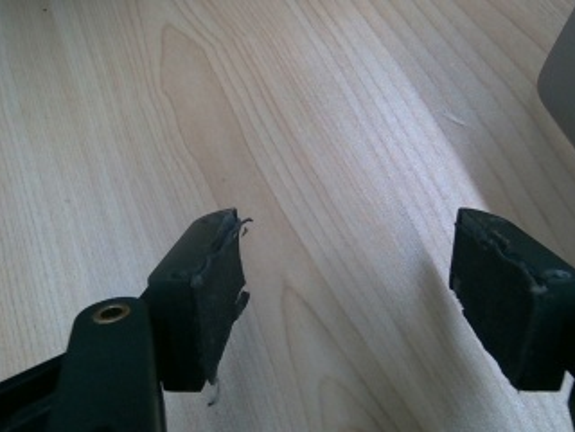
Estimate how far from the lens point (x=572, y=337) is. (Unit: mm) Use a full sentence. From the viewpoint of this photo, point (x=572, y=337) is 65 mm away.
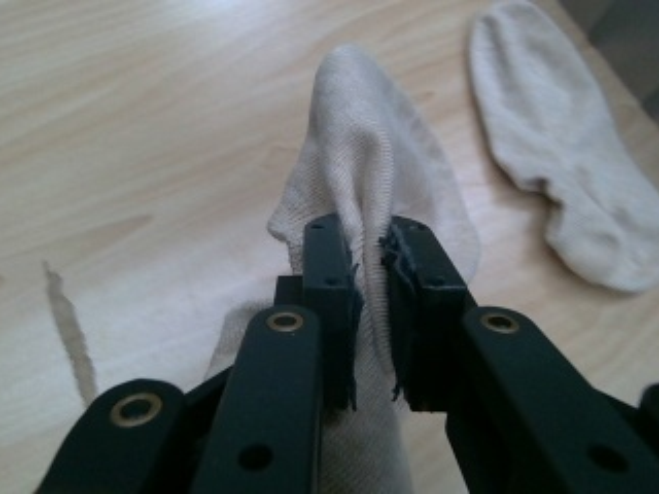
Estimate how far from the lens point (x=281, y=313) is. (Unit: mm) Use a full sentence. From the viewpoint of this photo, point (x=281, y=313) is 76 mm away.
